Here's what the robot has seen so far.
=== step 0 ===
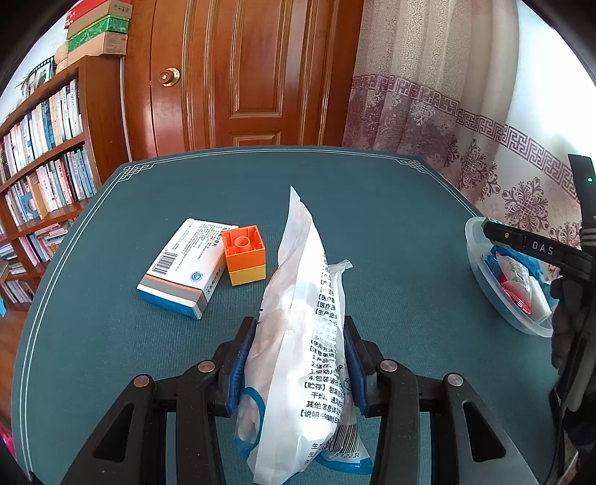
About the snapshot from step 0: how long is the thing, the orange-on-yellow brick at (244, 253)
4.9 centimetres
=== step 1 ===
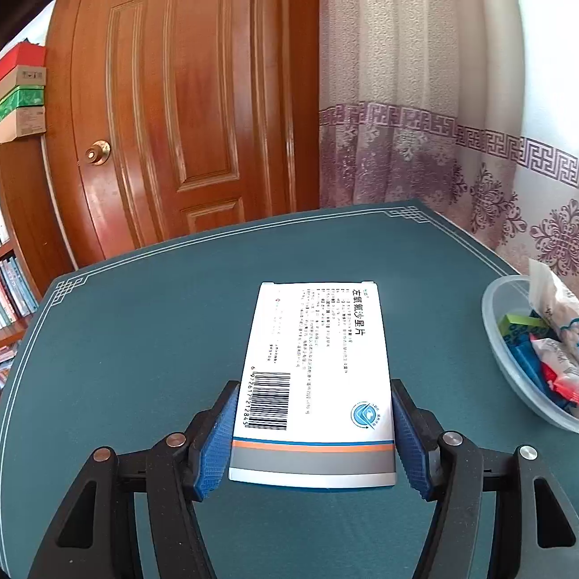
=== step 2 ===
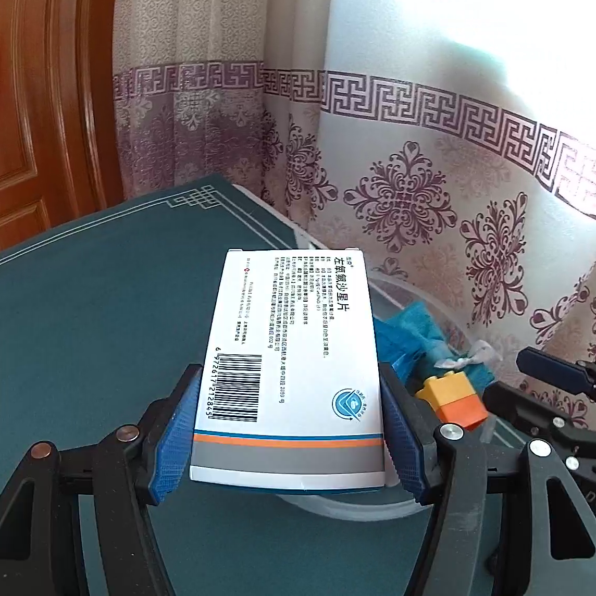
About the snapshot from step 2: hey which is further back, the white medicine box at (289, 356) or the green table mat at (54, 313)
The green table mat
